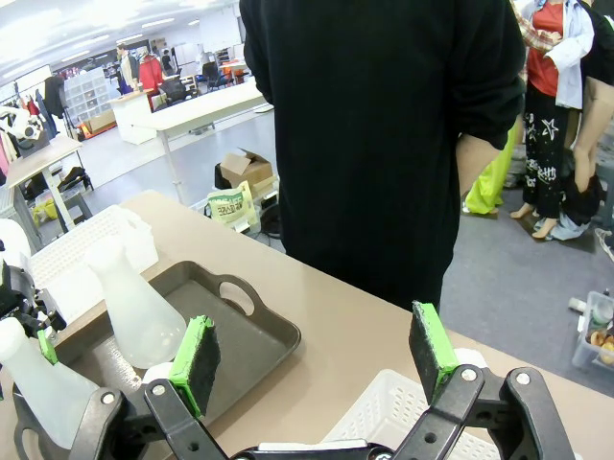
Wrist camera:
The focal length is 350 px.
Operator: quick q: the point at <210, 178> under 4 feet from the cam?
1. No
2. Yes
Robot: 1. No
Operator: Roughly how far is the point at <313, 89> from the point at <39, 170> in the actual scene?
1. 7 feet
2. 14 feet
Robot: 1. 7 feet
Operator: Between the point at <261, 218> and the point at <150, 44>, what's the distance?
1. 16 feet
2. 9 feet
Robot: 1. 16 feet
